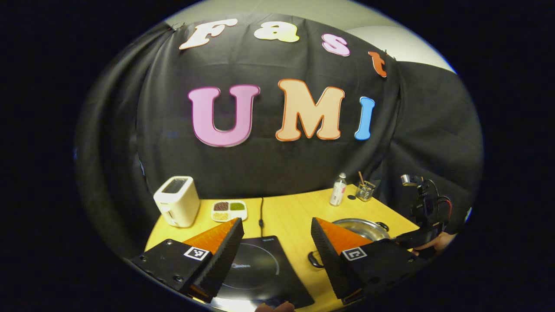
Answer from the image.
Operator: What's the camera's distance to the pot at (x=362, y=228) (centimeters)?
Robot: 36.9 cm
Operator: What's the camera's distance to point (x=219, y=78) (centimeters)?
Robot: 44.1 cm
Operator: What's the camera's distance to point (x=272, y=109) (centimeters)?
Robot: 53.1 cm
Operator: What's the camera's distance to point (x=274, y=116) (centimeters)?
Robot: 54.4 cm
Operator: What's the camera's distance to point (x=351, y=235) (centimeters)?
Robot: 8.9 cm
